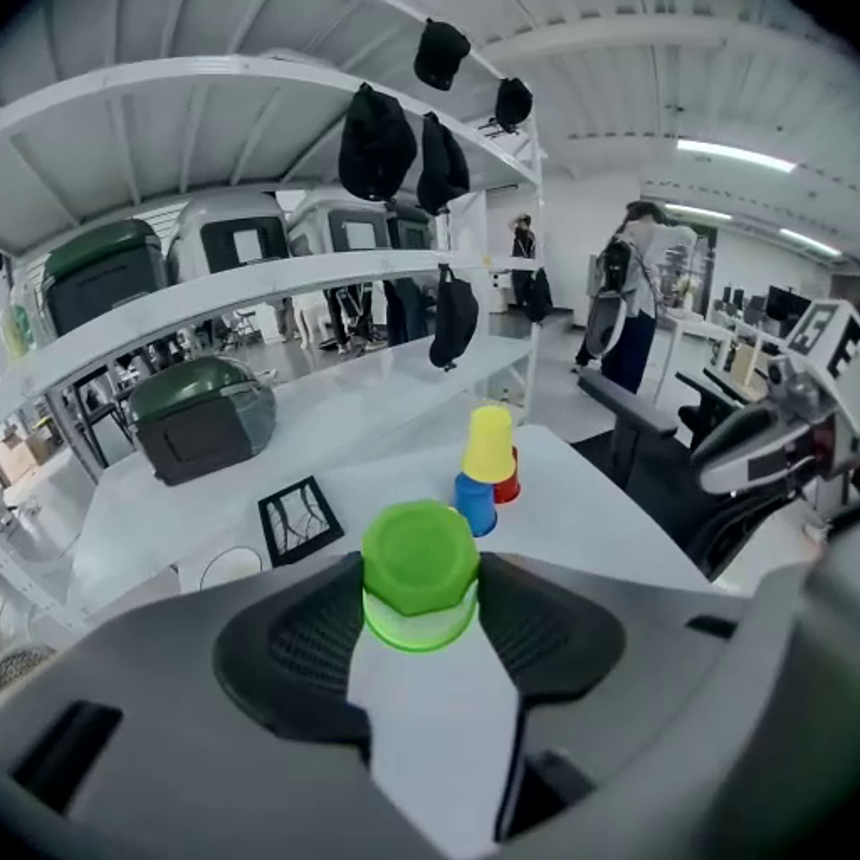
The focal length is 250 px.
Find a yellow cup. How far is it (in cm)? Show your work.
Pixel: (486, 461)
Endpoints: (488, 405), (488, 482)
Span in the image = 482 - 405 = 77 px
Physical span ~ 9.6 cm
Distance from the camera = focal length * physical span / span in the image = 250 * 9.6 / 77 = 31.2 cm
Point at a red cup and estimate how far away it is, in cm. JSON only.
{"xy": [506, 491], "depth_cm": 36.5}
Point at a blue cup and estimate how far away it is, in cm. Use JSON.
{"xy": [476, 503], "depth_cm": 30.8}
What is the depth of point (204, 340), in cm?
71.0
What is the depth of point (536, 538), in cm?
31.4
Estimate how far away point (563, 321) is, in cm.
384.0
